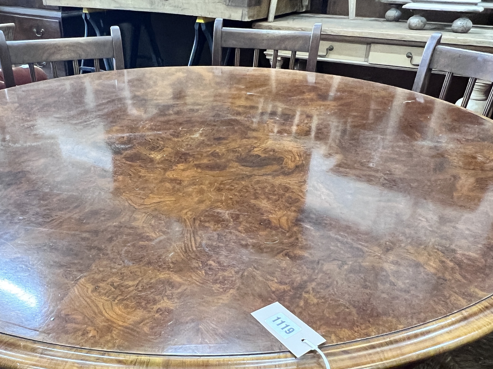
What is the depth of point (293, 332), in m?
0.493
